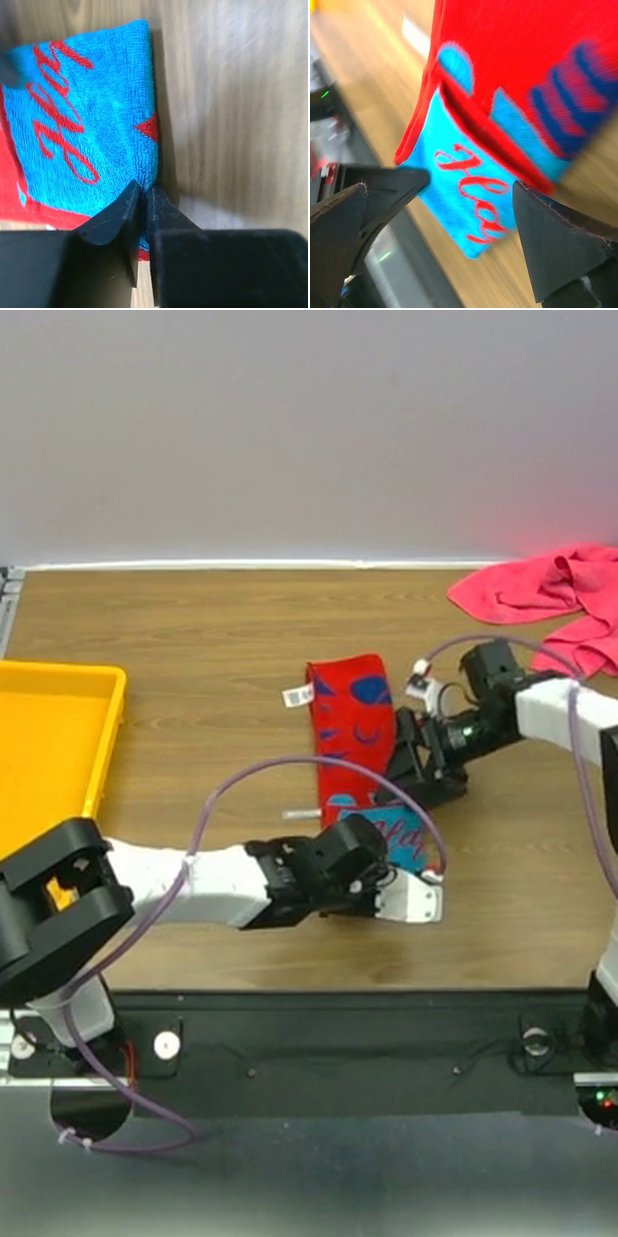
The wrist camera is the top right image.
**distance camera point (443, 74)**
Looks like 18.2cm.

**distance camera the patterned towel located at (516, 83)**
Looks like 14.1cm.

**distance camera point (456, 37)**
Looks like 16.3cm.

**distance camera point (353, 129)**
Looks like 46.7cm.

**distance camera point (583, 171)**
Looks like 13.4cm.

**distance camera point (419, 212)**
Looks like 34.0cm.

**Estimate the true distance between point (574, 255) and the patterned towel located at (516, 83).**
Around 9.4cm.

